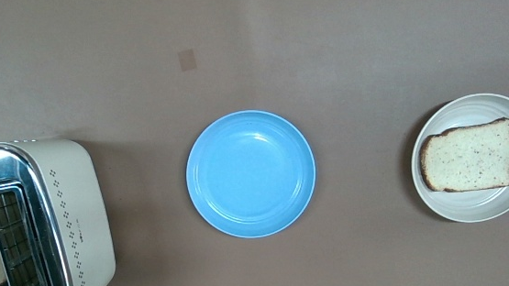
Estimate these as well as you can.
Input: If the camera were level and pointing due north, would the toaster be toward the east or west?
Options: east | west
Output: west
Input: Because of the toaster, which side of the frame is the safe lane, left or right?
Options: right | left
Output: right
